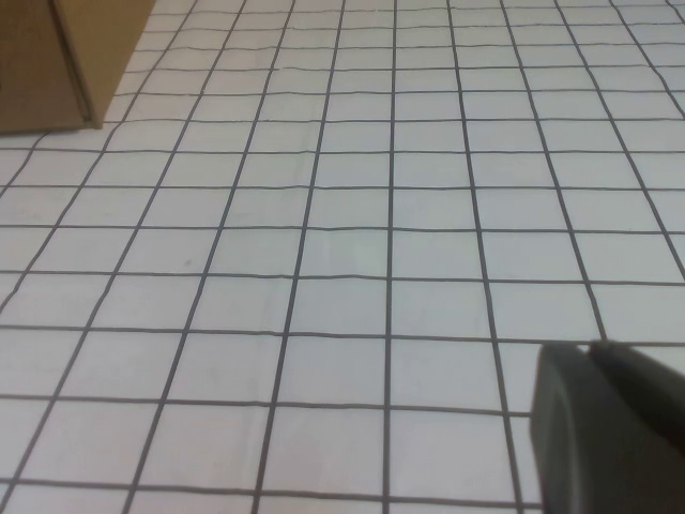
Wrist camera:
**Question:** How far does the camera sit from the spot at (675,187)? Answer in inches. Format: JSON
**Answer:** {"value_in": 14.6}

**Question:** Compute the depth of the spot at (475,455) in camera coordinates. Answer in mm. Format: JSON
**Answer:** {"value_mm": 251}

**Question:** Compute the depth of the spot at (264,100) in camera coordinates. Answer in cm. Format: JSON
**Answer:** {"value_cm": 47.6}

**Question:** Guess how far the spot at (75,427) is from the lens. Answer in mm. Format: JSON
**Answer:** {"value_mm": 272}

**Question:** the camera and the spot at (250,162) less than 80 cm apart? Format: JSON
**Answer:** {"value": true}

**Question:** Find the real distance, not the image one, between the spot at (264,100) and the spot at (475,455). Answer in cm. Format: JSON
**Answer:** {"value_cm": 31.5}

